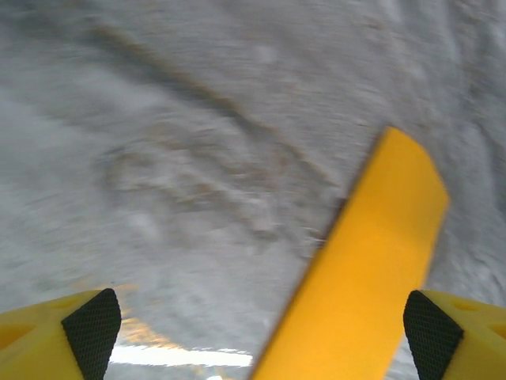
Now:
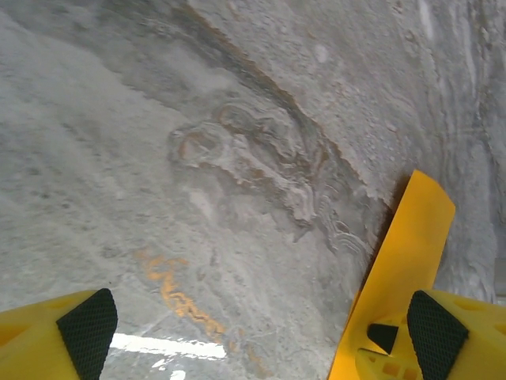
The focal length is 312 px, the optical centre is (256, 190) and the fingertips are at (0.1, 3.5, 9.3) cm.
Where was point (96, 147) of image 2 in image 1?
[16, 181]
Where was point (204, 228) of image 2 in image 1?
[149, 251]
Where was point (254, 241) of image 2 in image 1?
[208, 259]
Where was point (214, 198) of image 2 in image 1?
[157, 219]
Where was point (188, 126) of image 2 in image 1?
[118, 148]
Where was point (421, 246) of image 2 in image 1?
[408, 244]
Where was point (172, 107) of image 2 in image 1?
[98, 131]
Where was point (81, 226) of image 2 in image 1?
[9, 263]
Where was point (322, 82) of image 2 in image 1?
[269, 84]
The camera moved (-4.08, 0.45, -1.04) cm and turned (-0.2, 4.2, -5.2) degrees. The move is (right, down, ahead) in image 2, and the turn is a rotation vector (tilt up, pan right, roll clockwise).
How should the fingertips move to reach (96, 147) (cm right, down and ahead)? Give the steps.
Match in image 1: (16, 181)
Lens distortion: small
With the camera's turn undone = (16, 181) rotated by (0.2, -4.2, 5.2) degrees = (-21, 155)
Parallax in x = -21 − 96 = -117 px
Pixels from centre = -21 − 256 = -277 px
Depth = (focal length × move right − pixels from centre × move ahead) / parallax = (312 × (-4.08) − (-277) × (-1.04)) / (-117) = (-1272.96 − 288.08) / (-117) = -1561.04 / (-117) = 13.3 cm
Right of the camera = (x − centre x) × depth / focal length = (96 − 256) × 13.3 / 312 = -6.8 cm
Down from the camera = (y − centre y) × depth / focal length = (147 − 190) × 13.3 / 312 = -1.8 cm
Offset = (right, down, depth) − fingertips = (-6.8, -1.8, 13.3) − (0.1, 3.5, 9.3) = (-6.9, -5.3, 4.0) cm
Between the fingers? no
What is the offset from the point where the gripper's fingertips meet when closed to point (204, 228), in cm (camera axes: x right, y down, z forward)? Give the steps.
Match in image 1: (149, 251)
Lens distortion: small
With the camera's turn undone = (149, 251) rotated by (0.2, -4.2, 5.2) degrees = (118, 240)
Parallax in x = 118 − 204 = -86 px
Pixels from centre = 118 − 256 = -138 px
Depth = (focal length × move right − pixels from centre × move ahead) / parallax = (312 × (-4.08) − (-138) × (-1.04)) / (-86) = (-1272.96 − 143.52) / (-86) = -1416.48 / (-86) = 16.5 cm
Right of the camera = (x − centre x) × depth / focal length = (204 − 256) × 16.5 / 312 = -2.8 cm
Down from the camera = (y − centre y) × depth / focal length = (228 − 190) × 16.5 / 312 = 2.0 cm
Offset = (right, down, depth) − fingertips = (-2.8, 2.0, 16.5) − (0.1, 3.5, 9.3) = (-2.9, -1.5, 7.2) cm
Between the fingers? no
